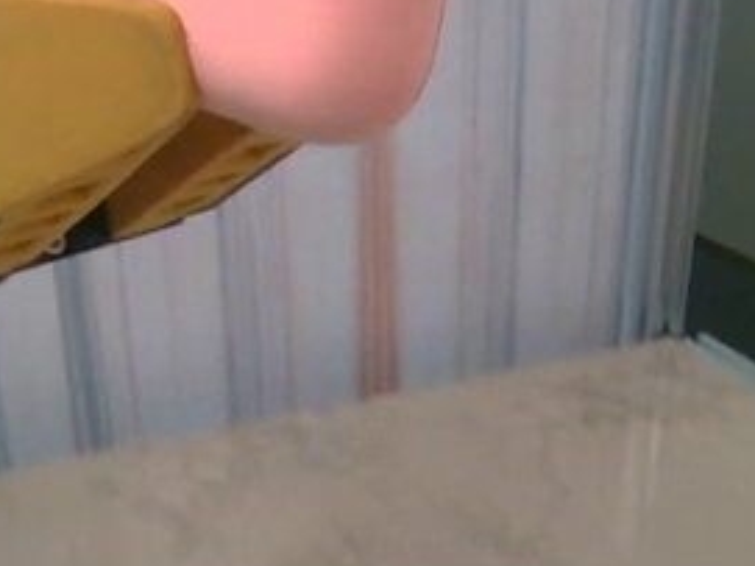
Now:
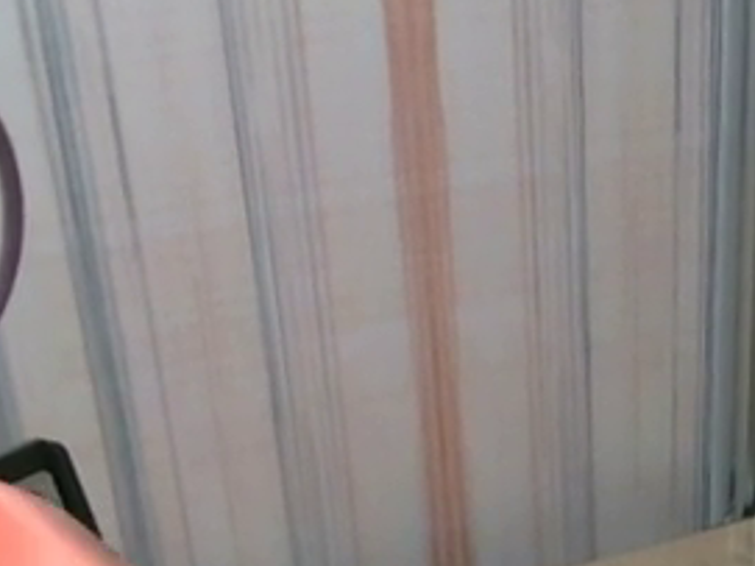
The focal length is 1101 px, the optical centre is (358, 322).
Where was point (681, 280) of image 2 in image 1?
[609, 108]
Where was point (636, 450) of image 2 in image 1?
[557, 274]
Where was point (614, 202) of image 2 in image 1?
[553, 23]
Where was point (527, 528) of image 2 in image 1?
[451, 343]
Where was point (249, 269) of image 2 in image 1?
hidden
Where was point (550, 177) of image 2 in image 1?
out of view
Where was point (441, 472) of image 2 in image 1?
[374, 280]
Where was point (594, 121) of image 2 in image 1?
out of view
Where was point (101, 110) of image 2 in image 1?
out of view
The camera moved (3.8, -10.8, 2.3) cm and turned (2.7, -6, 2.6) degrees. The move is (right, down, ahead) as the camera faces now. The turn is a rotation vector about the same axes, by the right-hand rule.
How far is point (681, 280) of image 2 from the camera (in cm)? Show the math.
Match in image 1: (609, 108)
Lens distortion: small
With the camera's turn undone = (609, 108) rotated by (-2.7, 6, -2.6) degrees = (722, 142)
Parallax in y = 142 - 280 = -138 px
Pixels from centre = 142 - 322 = -180 px
Depth = (focal length · move down - pixels from centre · move ahead) / parallax = (1101 · (-10.8) - (-180) · 2.3) / (-138) = (-11890.8 - (-414)) / (-138) = -11476.8 / (-138) = 83.2 cm
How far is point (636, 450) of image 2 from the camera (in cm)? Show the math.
Match in image 1: (557, 274)
Lens distortion: small
With the camera's turn undone = (557, 274) rotated by (-2.7, 6, -2.6) degrees = (677, 314)
Parallax in y = 314 - 450 = -136 px
Pixels from centre = 314 - 322 = -8 px
Depth = (focal length · move down - pixels from centre · move ahead) / parallax = (1101 · (-10.8) - (-8) · 2.3) / (-136) = (-11890.8 - (-18.4)) / (-136) = -11872.4 / (-136) = 87.3 cm
